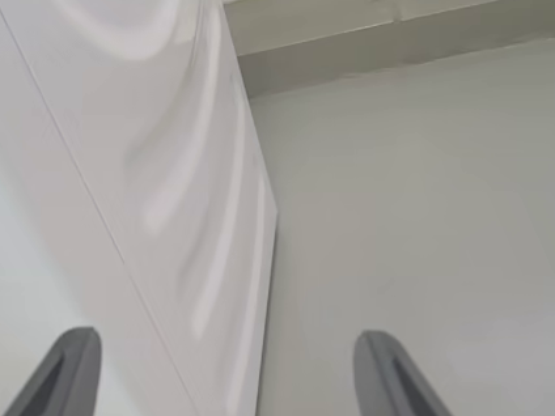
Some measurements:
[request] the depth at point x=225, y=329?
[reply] approx. 52.1 cm
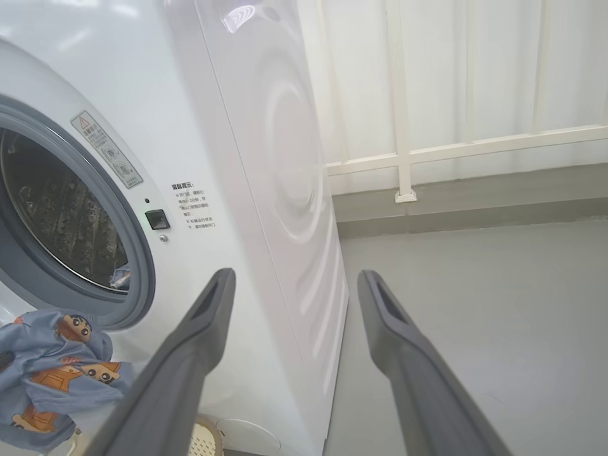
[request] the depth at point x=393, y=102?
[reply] approx. 111.5 cm
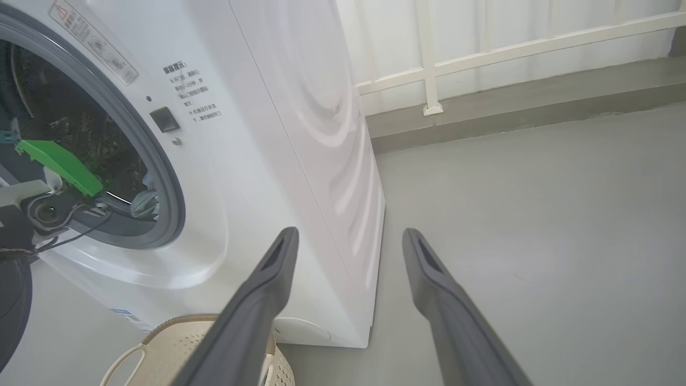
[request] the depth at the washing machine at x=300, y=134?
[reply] approx. 31.0 cm
